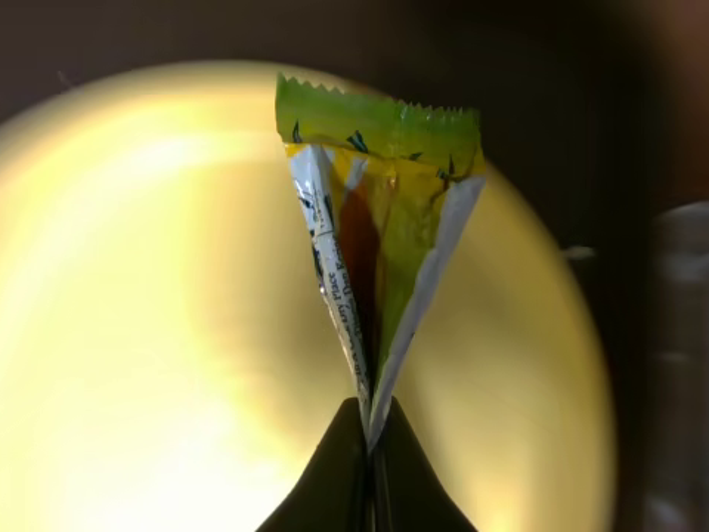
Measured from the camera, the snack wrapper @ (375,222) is 4.6 inches away.
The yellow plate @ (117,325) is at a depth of 5.4 inches.
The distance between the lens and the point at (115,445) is 5.3 inches.
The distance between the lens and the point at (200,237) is 5.5 inches.
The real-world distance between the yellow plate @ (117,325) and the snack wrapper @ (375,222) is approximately 3.2 inches.
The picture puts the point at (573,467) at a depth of 5.2 inches.
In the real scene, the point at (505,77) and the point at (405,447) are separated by 4.8 inches, point to point.
